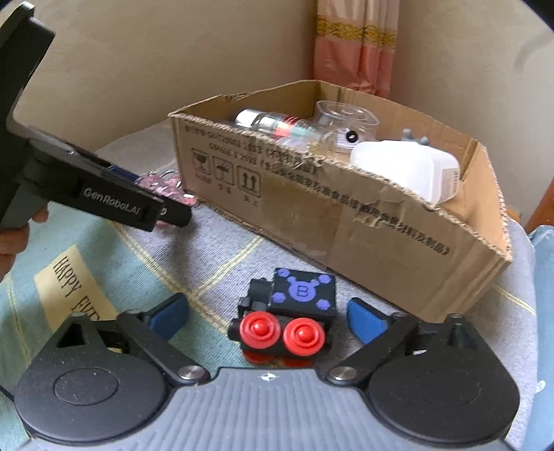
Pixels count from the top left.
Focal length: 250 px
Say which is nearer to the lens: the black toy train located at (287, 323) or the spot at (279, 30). black toy train located at (287, 323)
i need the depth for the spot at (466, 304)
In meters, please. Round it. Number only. 0.11
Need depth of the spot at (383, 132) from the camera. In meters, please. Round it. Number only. 0.30
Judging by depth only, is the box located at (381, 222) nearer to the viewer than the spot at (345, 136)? Yes.
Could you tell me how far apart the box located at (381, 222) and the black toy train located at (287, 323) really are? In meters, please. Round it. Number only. 0.07
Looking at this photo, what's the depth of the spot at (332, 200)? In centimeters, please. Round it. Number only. 13
